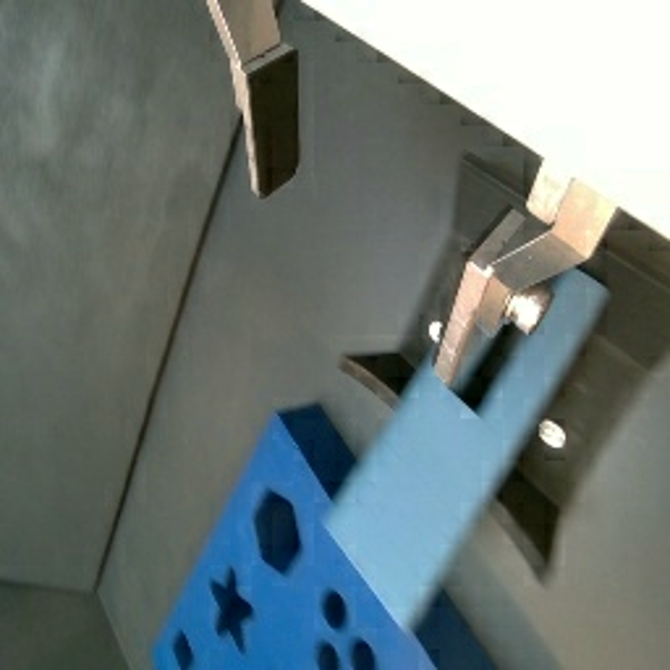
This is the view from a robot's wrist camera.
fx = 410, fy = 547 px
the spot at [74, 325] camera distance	392 mm
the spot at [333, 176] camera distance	312 mm
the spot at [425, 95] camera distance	272 mm
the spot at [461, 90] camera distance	76 mm
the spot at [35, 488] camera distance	440 mm
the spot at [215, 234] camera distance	385 mm
